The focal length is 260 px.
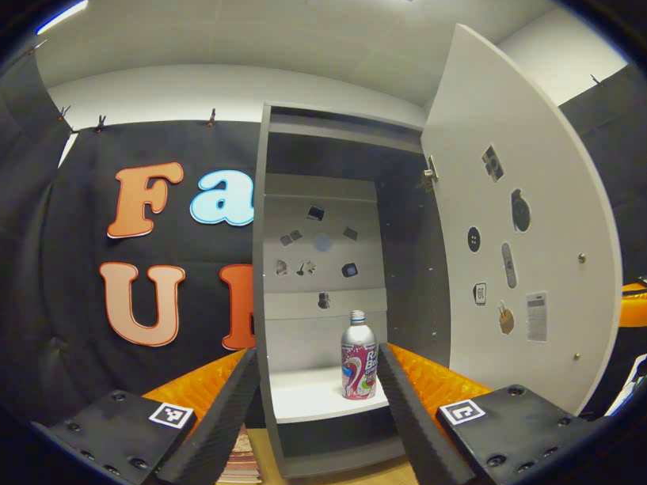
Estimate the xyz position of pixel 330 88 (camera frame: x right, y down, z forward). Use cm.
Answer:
(8.8, -180.4, 215.3)

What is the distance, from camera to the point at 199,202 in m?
0.72

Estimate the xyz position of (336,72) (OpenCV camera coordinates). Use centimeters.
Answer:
(16.4, -207.7, 213.8)

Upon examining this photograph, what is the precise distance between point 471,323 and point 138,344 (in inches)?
33.46

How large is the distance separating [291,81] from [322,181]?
207.8 cm

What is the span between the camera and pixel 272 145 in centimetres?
50.0

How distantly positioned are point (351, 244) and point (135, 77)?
8.493ft

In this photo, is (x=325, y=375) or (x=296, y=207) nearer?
(x=325, y=375)

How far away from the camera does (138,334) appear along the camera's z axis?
55.0cm

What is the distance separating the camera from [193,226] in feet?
2.28

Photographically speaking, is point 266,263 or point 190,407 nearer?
point 190,407

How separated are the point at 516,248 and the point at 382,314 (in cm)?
44.5

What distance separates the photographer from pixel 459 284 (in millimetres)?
422

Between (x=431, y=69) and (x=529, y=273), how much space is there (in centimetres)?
279.4

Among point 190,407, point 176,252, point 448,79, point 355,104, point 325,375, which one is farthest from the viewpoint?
point 355,104

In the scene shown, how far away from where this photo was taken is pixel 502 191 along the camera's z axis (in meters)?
0.32

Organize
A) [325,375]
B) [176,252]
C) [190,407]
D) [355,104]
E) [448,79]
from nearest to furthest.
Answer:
[190,407], [448,79], [325,375], [176,252], [355,104]

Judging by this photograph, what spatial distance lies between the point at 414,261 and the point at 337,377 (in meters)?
0.36

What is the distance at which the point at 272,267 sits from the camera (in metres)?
0.62

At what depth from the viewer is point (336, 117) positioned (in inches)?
19.14

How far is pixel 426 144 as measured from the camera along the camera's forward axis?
20.09 inches

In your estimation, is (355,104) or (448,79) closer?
(448,79)

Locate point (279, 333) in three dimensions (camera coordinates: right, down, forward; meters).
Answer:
(-0.107, 0.254, 0.576)
